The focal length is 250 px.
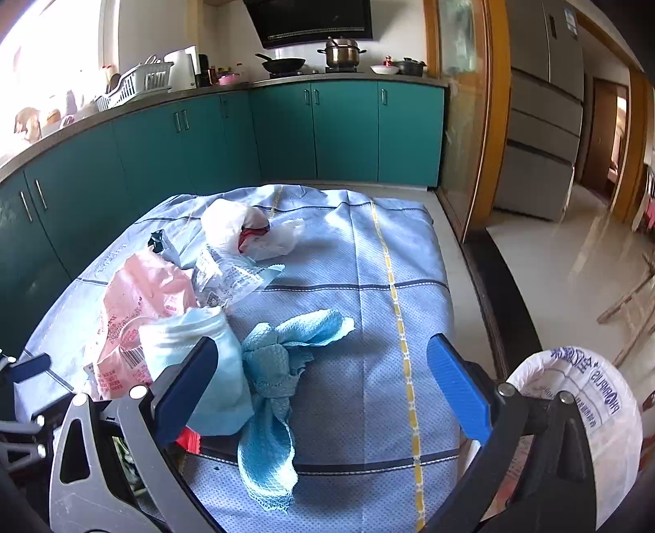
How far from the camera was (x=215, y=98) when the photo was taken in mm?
1050

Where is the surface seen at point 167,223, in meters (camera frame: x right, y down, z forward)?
(-0.279, -0.075, 0.382)

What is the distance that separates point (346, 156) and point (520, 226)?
1265mm

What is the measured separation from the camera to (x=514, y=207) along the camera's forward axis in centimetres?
133.5

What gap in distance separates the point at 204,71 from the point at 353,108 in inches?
37.46

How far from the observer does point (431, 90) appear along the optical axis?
1176mm

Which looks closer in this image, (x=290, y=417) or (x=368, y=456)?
(x=368, y=456)

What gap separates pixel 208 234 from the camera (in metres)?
0.268

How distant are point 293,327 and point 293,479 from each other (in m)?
0.111

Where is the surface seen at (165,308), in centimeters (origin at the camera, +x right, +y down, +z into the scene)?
(-12.1, 3.2, 16.3)

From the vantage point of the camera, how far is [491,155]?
94.2cm

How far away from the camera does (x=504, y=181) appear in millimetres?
1251

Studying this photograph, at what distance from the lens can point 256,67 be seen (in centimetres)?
159.0

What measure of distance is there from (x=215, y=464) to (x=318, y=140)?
1710mm

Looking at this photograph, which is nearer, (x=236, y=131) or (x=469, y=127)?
(x=469, y=127)

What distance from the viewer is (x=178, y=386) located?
71 mm

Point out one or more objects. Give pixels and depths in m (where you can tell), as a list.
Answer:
- white plastic bag (238, 230): 0.252 m
- clear wrapper (229, 279)
- blue cleaning cloth (278, 369): 0.153 m
- white printed bag (594, 410)
- mask (228, 388): 0.124 m

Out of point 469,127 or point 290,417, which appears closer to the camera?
point 290,417
